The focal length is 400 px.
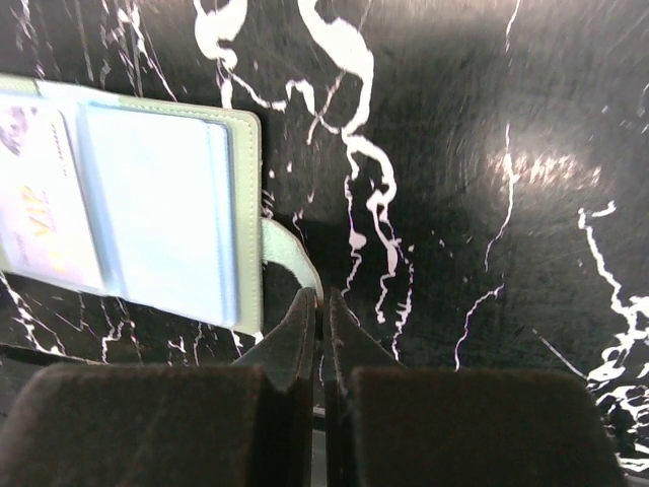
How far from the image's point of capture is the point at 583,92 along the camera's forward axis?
0.390 feet

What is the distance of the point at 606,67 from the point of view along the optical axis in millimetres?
115

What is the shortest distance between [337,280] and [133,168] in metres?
0.098

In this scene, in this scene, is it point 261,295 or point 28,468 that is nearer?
point 28,468

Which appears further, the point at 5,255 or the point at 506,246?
the point at 5,255

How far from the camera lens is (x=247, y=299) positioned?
186 millimetres

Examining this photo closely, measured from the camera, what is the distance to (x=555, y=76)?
4.68 inches

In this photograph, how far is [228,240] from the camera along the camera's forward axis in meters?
0.171

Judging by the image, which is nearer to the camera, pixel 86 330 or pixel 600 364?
pixel 600 364

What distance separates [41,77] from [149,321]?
125 millimetres

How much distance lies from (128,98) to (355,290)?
0.122 m

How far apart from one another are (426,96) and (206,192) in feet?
0.302

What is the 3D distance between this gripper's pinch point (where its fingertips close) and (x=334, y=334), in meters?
0.049

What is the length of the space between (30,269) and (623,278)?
0.276 m

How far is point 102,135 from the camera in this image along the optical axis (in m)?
0.163

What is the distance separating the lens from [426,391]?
3.2cm

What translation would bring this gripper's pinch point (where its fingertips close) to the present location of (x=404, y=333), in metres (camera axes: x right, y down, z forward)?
(0.036, 0.018, 0.026)

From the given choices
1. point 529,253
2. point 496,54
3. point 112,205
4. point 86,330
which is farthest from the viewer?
point 86,330

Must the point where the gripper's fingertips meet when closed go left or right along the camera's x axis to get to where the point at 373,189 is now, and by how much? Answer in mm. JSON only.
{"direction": "right", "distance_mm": 20}

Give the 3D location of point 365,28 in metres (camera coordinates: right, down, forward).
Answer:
(0.013, -0.070, 0.127)

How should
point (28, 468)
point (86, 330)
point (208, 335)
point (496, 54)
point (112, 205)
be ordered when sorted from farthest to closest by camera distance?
point (86, 330), point (208, 335), point (112, 205), point (496, 54), point (28, 468)

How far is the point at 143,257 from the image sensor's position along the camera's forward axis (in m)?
0.188

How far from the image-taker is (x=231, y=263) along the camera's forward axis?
0.578 ft

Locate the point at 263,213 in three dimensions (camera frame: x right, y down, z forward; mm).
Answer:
(-26, -14, 168)

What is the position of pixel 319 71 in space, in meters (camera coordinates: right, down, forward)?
(-0.002, -0.060, 0.136)

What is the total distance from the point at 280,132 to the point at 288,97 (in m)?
0.013

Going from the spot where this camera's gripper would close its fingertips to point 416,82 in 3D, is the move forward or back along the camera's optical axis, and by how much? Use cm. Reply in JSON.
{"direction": "back", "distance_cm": 1.9}
